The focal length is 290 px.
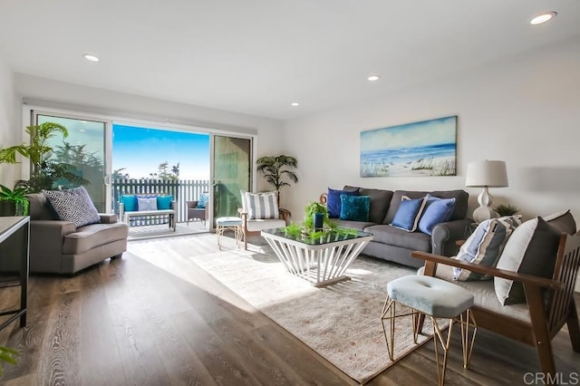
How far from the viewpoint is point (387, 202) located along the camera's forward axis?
4152 mm

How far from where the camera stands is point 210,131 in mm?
5453

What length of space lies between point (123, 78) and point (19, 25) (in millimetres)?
1260

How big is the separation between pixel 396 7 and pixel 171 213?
5.61 meters

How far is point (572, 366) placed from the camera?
64.2 inches

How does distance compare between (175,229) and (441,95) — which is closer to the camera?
(441,95)

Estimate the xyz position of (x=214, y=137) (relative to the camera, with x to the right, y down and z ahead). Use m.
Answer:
(-1.46, -1.08, 5.59)

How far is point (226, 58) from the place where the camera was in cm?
327

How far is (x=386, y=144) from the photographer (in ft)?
14.5

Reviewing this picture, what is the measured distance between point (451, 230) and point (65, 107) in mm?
5131

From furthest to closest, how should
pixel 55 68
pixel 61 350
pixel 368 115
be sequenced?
pixel 368 115
pixel 55 68
pixel 61 350

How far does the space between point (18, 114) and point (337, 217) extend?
4.52m

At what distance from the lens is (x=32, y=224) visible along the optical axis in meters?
2.91

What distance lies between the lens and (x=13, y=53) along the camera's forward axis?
3184 millimetres

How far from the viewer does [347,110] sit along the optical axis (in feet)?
16.6

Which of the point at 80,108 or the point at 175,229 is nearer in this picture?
the point at 80,108

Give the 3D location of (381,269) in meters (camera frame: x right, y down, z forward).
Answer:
(1.06, 0.90, 3.38)

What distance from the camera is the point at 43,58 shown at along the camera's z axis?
330 centimetres

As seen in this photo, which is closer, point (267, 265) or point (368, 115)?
point (267, 265)

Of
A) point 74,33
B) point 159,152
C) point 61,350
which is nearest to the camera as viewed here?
point 61,350

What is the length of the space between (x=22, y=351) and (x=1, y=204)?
1920mm

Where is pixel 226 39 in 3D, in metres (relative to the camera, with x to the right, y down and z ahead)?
(-0.63, -1.50, 2.83)

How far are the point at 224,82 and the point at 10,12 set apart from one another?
7.10 ft
